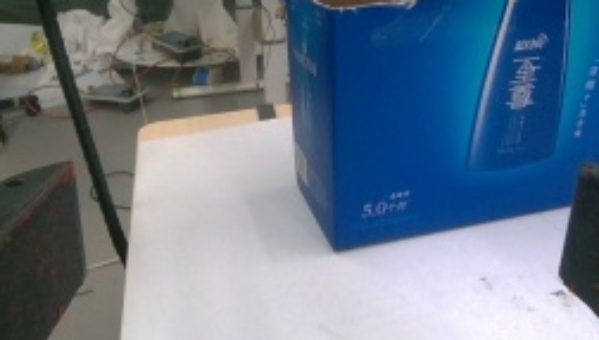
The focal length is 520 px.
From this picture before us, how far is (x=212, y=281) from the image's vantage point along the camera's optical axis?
0.425 metres

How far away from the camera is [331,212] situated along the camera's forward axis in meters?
0.430

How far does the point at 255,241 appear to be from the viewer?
468 millimetres

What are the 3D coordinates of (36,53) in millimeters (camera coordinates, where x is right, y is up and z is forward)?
(-1676, 742, 3181)

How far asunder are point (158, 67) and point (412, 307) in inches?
124.85

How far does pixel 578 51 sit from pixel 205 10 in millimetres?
3000

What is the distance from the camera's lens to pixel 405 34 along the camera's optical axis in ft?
1.217

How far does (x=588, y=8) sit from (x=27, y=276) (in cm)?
43.7

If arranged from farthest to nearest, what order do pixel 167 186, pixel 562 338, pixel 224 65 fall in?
pixel 224 65 > pixel 167 186 > pixel 562 338

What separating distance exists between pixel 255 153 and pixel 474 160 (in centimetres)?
26.5

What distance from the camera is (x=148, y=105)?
3.014 metres

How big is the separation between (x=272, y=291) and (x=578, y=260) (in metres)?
0.334

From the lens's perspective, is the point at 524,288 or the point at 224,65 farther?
the point at 224,65

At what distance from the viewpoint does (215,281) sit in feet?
1.394

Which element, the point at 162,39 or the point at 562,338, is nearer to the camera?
the point at 562,338

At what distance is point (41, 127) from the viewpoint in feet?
9.538

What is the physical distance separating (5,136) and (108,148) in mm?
734

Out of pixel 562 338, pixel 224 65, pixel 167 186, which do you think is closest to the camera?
pixel 562 338

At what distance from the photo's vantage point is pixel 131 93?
3111 mm

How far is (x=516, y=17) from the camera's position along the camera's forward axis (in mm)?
386

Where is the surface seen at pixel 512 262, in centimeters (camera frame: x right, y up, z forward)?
(16.7, -7.3, 41.8)

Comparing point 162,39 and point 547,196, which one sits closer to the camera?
point 547,196

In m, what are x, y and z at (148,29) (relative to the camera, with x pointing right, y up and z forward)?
(-1.002, 0.928, 3.346)
